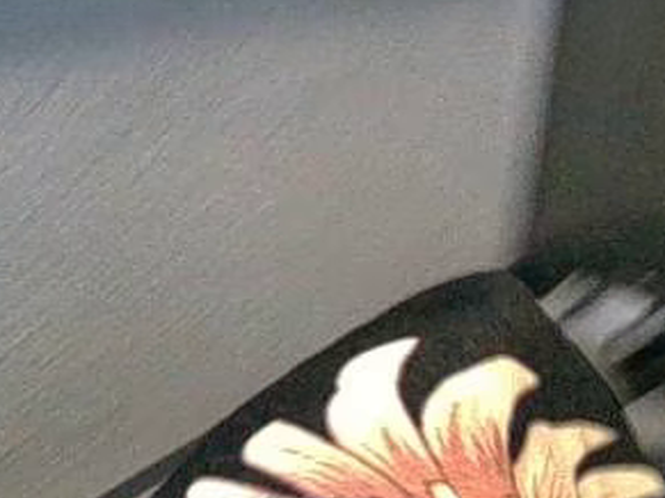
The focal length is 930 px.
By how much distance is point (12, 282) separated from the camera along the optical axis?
387 millimetres

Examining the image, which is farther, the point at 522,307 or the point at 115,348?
the point at 115,348

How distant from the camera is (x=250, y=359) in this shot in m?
0.48

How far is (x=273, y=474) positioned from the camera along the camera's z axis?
0.08 m

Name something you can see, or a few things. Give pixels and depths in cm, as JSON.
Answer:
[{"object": "garment", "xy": [508, 451], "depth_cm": 8.4}]

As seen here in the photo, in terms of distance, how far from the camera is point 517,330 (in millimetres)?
90

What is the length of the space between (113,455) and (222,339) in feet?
0.26

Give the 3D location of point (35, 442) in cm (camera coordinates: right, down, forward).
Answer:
(-13.7, 8.9, 41.4)

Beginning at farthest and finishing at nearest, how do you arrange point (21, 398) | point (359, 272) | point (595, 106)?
point (359, 272)
point (21, 398)
point (595, 106)

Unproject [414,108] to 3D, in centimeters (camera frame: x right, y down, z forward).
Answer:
(4.3, -7.3, 50.1)

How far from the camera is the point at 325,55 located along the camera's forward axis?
1.498 ft

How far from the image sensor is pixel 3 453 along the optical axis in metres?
0.41

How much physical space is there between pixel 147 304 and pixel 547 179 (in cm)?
19.6

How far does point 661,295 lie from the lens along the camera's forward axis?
0.32m

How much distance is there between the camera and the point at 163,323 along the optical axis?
1.455 feet

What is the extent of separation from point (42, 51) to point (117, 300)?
0.12 metres

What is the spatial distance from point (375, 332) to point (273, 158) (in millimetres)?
365

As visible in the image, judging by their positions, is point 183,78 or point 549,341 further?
point 183,78
